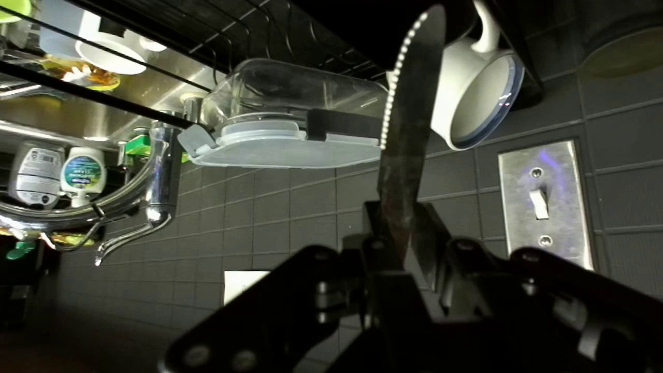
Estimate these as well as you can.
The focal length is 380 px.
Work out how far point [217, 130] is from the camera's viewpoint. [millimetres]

That's 304 mm.

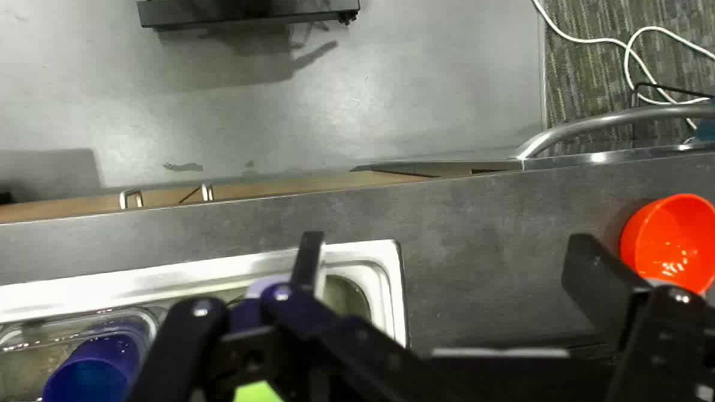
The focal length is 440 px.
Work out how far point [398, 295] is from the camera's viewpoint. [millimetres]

That's 495 mm.

